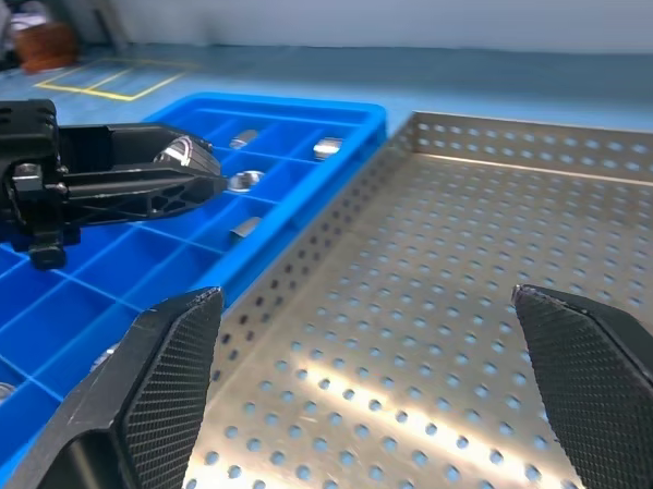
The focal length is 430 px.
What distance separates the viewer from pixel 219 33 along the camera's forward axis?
0.809 metres

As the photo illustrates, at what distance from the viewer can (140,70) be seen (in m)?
0.796

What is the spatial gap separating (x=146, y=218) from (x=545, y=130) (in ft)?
1.010

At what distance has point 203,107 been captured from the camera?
17.93 inches

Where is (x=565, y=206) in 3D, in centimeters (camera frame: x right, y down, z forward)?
(18.0, -2.9, 32.6)

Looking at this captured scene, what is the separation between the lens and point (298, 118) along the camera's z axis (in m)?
0.400

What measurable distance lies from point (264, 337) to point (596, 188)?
278 mm

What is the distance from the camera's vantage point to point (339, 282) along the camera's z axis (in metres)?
0.296

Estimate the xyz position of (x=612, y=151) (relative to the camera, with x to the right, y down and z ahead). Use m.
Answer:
(0.219, -0.071, 0.331)

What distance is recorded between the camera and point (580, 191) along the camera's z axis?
0.337 metres

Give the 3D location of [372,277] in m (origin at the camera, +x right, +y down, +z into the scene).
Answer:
(0.031, 0.023, 0.296)

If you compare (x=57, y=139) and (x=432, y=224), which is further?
(x=432, y=224)

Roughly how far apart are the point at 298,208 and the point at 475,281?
0.408 feet

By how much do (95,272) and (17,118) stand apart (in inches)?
5.34

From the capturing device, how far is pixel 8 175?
169 millimetres

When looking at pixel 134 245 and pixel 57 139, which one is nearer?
pixel 57 139

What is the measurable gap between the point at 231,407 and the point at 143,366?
18.4 centimetres

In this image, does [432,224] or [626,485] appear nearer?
[626,485]

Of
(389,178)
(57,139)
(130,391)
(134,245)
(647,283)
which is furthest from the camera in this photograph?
(389,178)

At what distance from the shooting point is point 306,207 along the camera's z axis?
288 mm

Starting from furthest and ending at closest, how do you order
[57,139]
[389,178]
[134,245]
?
[389,178] → [134,245] → [57,139]

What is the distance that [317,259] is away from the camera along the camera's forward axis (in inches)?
11.91
